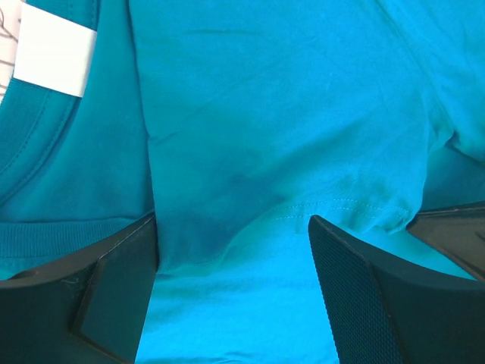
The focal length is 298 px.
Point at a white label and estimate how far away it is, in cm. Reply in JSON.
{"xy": [53, 49], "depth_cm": 11.1}
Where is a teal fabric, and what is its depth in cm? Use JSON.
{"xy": [265, 114], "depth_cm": 14.5}
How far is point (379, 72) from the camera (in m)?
0.160
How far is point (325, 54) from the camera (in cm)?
14.5
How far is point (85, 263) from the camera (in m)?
0.081
